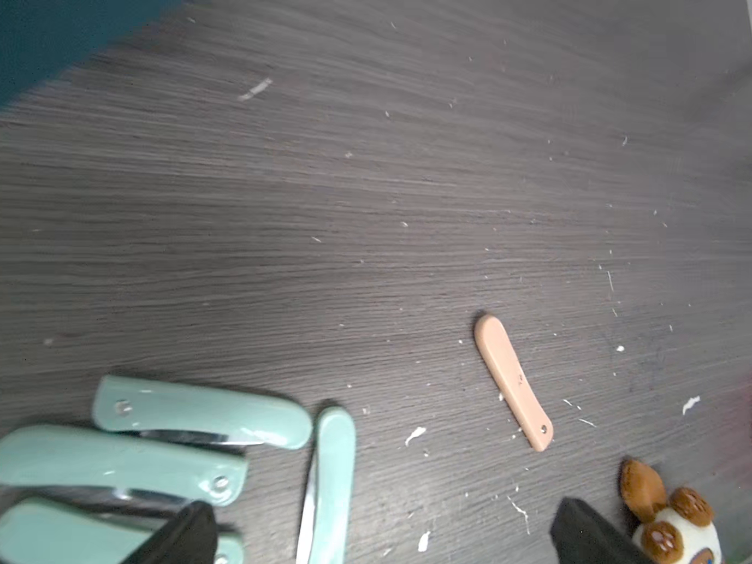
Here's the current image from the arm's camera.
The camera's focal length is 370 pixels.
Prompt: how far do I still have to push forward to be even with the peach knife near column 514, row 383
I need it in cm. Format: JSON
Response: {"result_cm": 14.5}

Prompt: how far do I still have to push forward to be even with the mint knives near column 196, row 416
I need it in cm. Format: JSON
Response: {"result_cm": 7.3}

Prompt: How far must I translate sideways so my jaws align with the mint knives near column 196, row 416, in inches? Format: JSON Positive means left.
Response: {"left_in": 3.4}

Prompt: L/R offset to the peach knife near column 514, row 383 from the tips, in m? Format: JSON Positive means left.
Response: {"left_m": -0.095}

